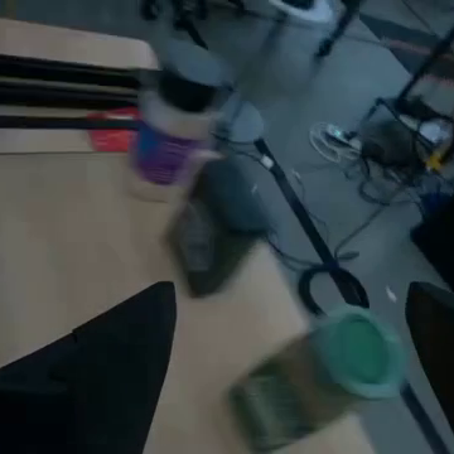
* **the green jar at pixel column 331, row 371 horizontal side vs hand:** right
